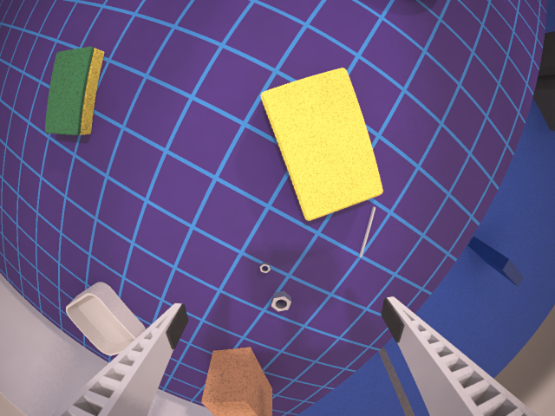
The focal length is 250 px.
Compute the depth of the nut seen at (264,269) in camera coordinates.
The distance from the camera to the nut seen at (264,269) is 0.245 m.

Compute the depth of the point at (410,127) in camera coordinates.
The distance from the camera to the point at (410,127) is 0.207 m.

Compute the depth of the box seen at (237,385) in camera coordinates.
The distance from the camera to the box seen at (237,385) is 0.225 m.

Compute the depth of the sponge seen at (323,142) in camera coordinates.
The distance from the camera to the sponge seen at (323,142) is 0.179 m.

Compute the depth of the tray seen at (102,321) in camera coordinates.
The distance from the camera to the tray seen at (102,321) is 0.271 m.

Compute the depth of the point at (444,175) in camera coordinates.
The distance from the camera to the point at (444,175) is 0.222 m.

